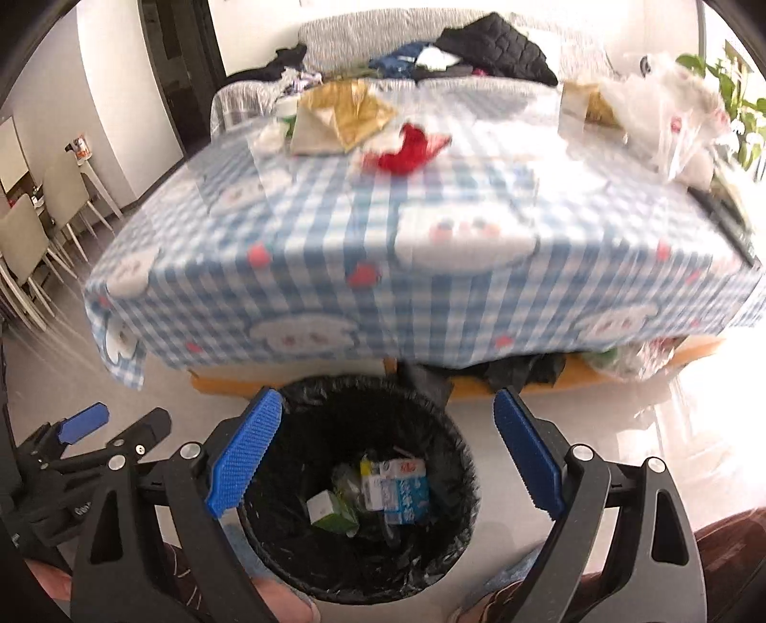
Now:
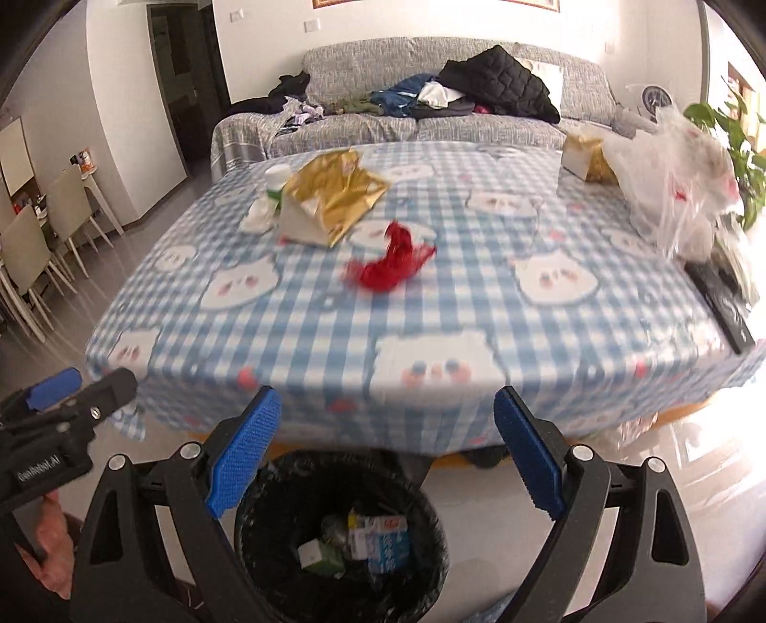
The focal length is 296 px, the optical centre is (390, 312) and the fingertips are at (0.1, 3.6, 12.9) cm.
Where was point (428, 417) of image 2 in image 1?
[455, 291]
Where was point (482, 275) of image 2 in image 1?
[497, 167]
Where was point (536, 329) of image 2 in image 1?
[557, 204]
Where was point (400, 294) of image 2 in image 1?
[418, 178]
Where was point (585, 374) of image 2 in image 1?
[611, 242]
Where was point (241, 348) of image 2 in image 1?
[253, 231]
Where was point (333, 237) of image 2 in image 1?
[347, 145]
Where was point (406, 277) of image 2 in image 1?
[423, 162]
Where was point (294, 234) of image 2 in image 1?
[306, 147]
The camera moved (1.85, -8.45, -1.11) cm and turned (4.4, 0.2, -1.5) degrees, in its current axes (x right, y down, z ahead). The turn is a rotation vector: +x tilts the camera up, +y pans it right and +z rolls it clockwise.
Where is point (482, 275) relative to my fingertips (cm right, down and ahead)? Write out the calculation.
In image 1: (497, 167)
Lens distortion: too large to triangulate
Depth ≈ 27.4 cm
Right of the camera ≈ 8.9 cm
Down from the camera ≈ -3.5 cm
Offset = (right, down, depth) - fingertips = (8.9, -3.5, 27.4) - (0.1, 3.6, 12.9) = (8.8, -7.1, 14.5) cm
Between the fingers? no
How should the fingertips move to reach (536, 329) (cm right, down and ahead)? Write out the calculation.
In image 1: (557, 204)
Lens distortion: too large to triangulate
Depth ≈ 22.5 cm
Right of the camera ≈ 12.1 cm
Down from the camera ≈ 1.4 cm
Offset = (right, down, depth) - fingertips = (12.1, 1.4, 22.5) - (0.1, 3.6, 12.9) = (12.0, -2.2, 9.6) cm
Between the fingers? no
